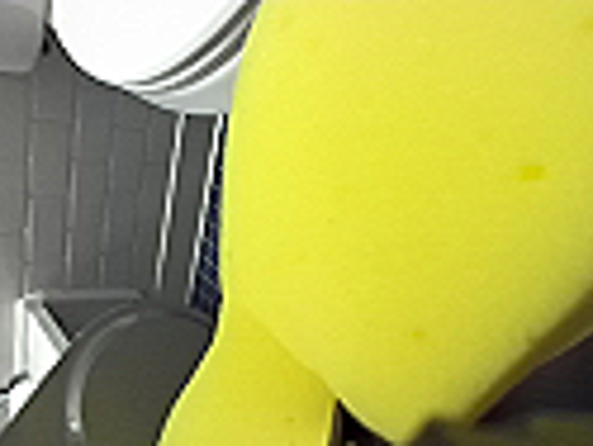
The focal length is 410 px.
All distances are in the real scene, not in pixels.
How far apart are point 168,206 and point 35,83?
0.392 meters

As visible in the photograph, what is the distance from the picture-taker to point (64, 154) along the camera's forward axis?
864 mm

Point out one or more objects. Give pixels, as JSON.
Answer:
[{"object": "sponge", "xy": [453, 201]}]

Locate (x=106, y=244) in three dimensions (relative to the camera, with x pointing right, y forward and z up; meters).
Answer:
(-0.447, 0.988, -0.051)

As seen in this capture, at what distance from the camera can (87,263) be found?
969 millimetres

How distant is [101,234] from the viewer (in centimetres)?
97.3

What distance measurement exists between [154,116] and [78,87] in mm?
172

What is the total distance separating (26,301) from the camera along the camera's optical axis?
0.888 metres

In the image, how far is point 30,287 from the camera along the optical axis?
0.896 m

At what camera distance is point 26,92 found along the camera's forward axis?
78.5 centimetres

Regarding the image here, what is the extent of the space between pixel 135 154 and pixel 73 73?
0.677ft

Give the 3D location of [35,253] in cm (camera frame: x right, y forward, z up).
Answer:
(-54.9, 88.3, -6.5)

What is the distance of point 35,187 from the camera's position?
0.846m

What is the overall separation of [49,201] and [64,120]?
170mm

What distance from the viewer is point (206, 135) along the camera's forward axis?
107.6 cm
